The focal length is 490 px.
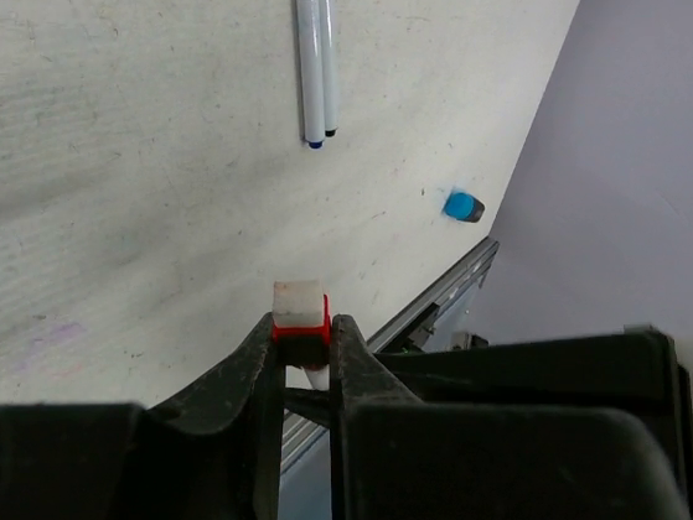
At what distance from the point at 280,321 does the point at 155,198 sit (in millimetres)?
100

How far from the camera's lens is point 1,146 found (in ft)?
0.43

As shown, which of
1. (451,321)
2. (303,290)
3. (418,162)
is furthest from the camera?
(451,321)

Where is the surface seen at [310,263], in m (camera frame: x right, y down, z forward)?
(-0.023, 0.002, 0.311)

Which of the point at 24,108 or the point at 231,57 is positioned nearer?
the point at 24,108

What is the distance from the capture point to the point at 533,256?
729 millimetres

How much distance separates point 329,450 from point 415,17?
17.58 inches

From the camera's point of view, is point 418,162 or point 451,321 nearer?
point 418,162

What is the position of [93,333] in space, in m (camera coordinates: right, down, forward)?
(-0.102, 0.030, 0.190)

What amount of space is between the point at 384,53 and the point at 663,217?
50.1 cm

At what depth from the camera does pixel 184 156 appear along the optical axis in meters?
0.19

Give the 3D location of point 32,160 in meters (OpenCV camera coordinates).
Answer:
(-0.093, -0.030, 0.140)

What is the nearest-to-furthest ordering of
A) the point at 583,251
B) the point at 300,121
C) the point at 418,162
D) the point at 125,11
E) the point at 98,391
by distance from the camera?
the point at 125,11
the point at 98,391
the point at 300,121
the point at 418,162
the point at 583,251

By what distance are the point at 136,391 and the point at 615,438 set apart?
235 mm

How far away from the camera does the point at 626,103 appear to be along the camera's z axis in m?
0.57

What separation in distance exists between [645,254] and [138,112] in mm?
659

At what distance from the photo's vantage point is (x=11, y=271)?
15.0 cm

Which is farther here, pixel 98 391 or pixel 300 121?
pixel 300 121

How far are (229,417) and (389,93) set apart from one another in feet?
0.85

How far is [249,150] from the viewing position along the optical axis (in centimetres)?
21.6

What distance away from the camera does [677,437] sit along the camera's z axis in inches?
5.75

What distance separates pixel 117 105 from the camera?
6.10 inches

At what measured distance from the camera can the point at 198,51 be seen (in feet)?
0.56
